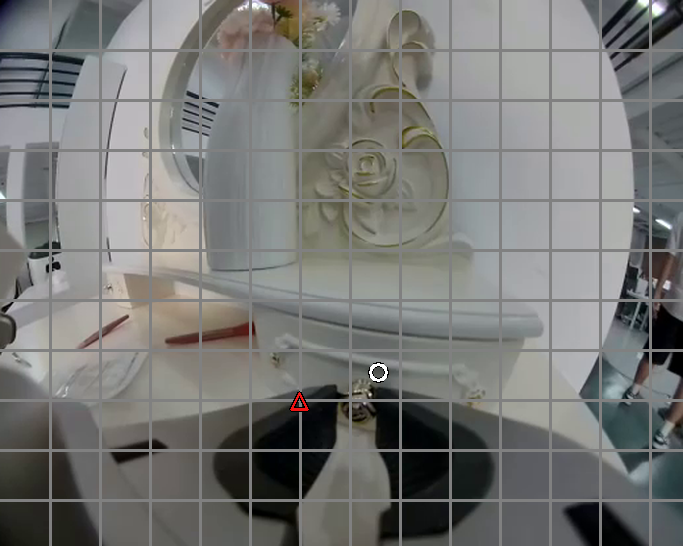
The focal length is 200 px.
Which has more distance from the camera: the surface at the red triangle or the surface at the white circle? the surface at the white circle
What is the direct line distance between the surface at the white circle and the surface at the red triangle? ~1.6in
